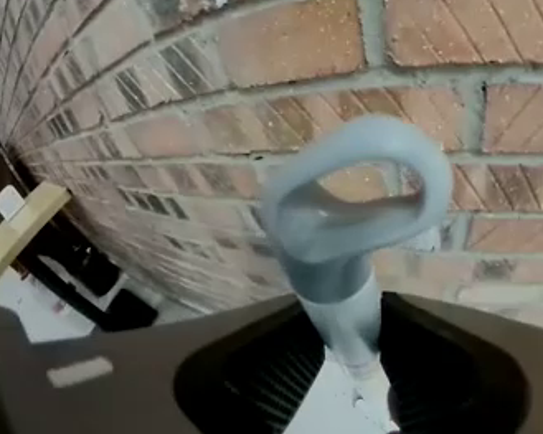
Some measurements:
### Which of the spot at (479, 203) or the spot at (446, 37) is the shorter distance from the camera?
the spot at (446, 37)

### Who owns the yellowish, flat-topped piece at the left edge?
Can't tell from the photo

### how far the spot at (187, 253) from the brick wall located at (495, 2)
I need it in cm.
60.2 cm

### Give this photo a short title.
Grey looped handle against brickwork

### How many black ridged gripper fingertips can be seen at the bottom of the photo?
There are two black ridged fingertips.

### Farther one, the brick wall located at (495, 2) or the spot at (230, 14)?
the spot at (230, 14)

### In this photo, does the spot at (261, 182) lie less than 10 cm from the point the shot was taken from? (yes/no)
no

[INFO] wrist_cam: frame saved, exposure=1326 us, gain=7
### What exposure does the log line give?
The log line gives an exposure of 1326 us.

